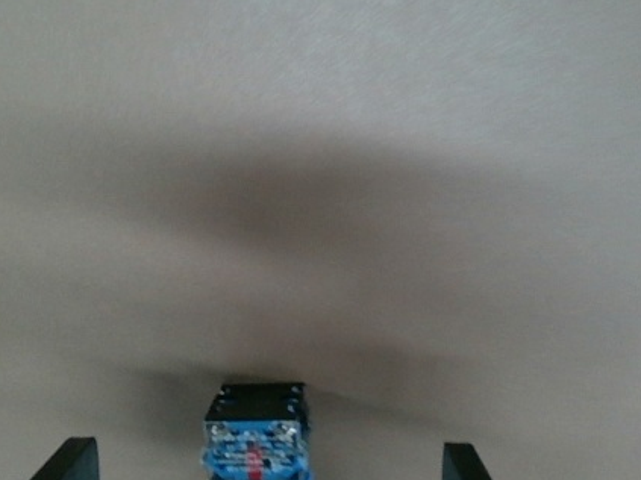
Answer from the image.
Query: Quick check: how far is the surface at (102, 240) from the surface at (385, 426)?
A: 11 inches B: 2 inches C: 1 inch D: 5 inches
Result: D
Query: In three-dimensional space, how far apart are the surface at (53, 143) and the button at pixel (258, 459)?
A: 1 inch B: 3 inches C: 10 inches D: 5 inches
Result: D
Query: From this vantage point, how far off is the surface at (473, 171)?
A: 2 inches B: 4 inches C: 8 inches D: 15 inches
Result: C
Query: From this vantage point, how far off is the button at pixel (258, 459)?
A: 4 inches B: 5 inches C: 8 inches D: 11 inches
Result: C
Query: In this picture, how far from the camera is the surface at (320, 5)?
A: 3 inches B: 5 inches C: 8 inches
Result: C
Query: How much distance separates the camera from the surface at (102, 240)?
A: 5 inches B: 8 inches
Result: B
